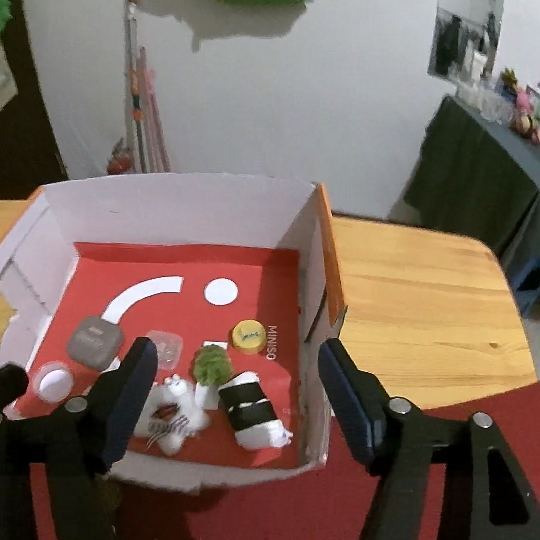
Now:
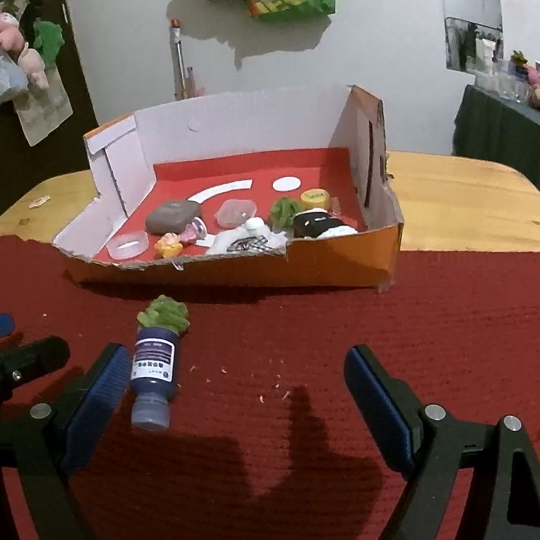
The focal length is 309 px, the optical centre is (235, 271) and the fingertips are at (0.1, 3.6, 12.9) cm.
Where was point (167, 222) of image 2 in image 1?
[89, 360]
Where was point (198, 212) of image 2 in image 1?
[120, 345]
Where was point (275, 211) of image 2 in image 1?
[200, 370]
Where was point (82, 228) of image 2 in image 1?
[3, 354]
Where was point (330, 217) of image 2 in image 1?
[258, 399]
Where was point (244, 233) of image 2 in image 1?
[166, 397]
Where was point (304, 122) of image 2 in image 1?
[250, 217]
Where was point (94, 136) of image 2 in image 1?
[0, 245]
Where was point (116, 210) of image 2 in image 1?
[36, 316]
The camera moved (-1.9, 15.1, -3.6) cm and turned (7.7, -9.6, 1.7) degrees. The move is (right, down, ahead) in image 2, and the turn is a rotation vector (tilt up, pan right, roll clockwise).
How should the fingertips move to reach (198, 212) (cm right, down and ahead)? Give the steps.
In image 1: (120, 345)
Lens distortion: small
With the camera's turn undone = (120, 345) rotated by (-7.7, 9.6, -1.7) degrees = (175, 389)
Shift in y = 389 - 212 = 177 px
Pixels from centre = 389 - 271 = 118 px
Depth = (focal length * move down - pixels from centre * move ahead) / shift = (309 * 15.1 - 118 * (-3.6)) / 177 = (4665.9 - (-424.8)) / 177 = 5090.7 / 177 = 28.8 cm
Right of the camera = (x - centre x) * depth / focal length = (198 - 235) * 28.8 / 309 = -3.4 cm
Down from the camera = (y - centre y) * depth / focal length = (212 - 271) * 28.8 / 309 = -5.5 cm
Offset = (right, down, depth) - fingertips = (-3.4, -5.5, 28.8) - (0.1, 3.6, 12.9) = (-3.5, -9.1, 15.9) cm
Between the fingers? no
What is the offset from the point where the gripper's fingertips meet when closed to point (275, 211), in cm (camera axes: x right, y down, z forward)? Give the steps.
In image 1: (200, 370)
Lens distortion: small
With the camera's turn undone = (200, 370) rotated by (-7.7, 9.6, -1.7) degrees = (255, 418)
Shift in y = 418 - 211 = 207 px
Pixels from centre = 418 - 271 = 147 px
Depth = (focal length * move down - pixels from centre * move ahead) / shift = (309 * 15.1 - 147 * (-3.6)) / 207 = (4665.9 - (-529.2)) / 207 = 5195.1 / 207 = 25.1 cm
Right of the camera = (x - centre x) * depth / focal length = (275 - 235) * 25.1 / 309 = 3.2 cm
Down from the camera = (y - centre y) * depth / focal length = (211 - 271) * 25.1 / 309 = -4.9 cm
Offset = (right, down, depth) - fingertips = (3.2, -4.9, 25.1) - (0.1, 3.6, 12.9) = (3.1, -8.5, 12.2) cm
Between the fingers? no
